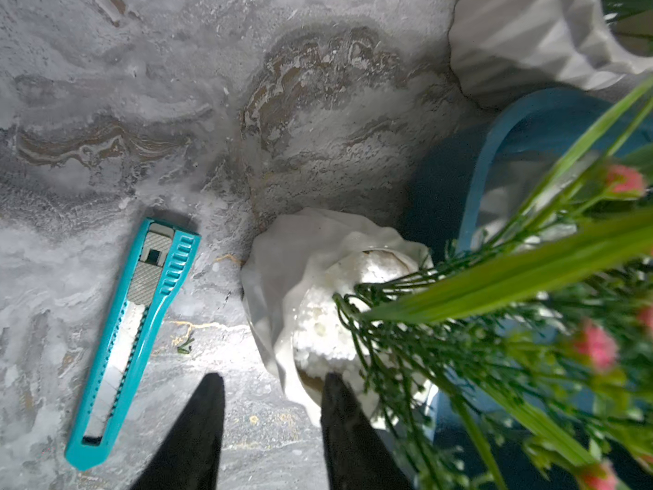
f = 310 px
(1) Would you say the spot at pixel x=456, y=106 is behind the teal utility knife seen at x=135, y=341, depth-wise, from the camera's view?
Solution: yes
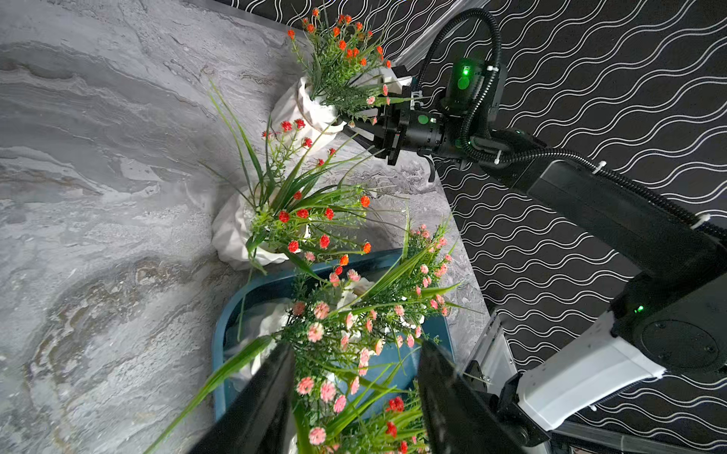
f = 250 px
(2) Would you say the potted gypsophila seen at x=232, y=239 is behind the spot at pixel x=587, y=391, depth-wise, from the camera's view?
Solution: no
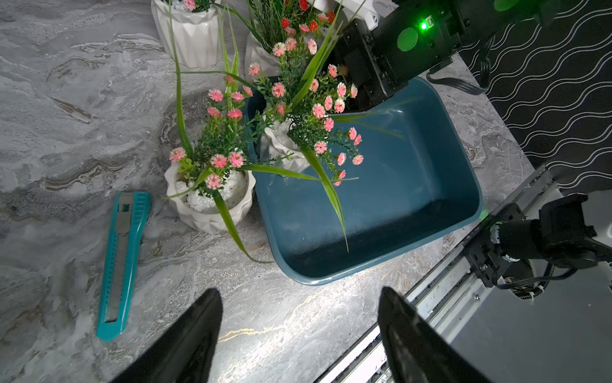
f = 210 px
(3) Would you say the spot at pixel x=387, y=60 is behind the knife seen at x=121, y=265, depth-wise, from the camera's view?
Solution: no
